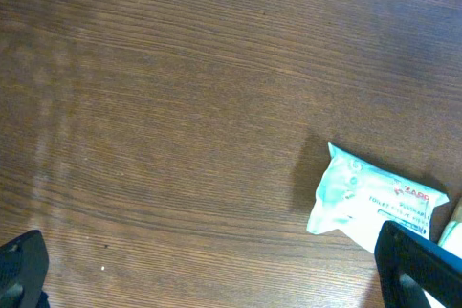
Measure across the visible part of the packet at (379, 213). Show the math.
True size ≈ 10.5 cm
Edges: (317, 186), (428, 236)
Size in the image = sqrt((428 - 317)^2 + (236 - 186)^2) = 122 px
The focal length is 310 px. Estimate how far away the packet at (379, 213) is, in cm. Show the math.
Distance from the camera = focal length * true size / size in the image = 310 * 10.5 / 122 = 26.7 cm
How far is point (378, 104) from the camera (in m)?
0.309
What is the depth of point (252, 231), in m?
0.287
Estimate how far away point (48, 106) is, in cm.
29.0
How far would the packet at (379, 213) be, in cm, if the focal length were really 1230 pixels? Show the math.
Distance from the camera = focal length * true size / size in the image = 1230 * 10.5 / 122 = 105.9 cm
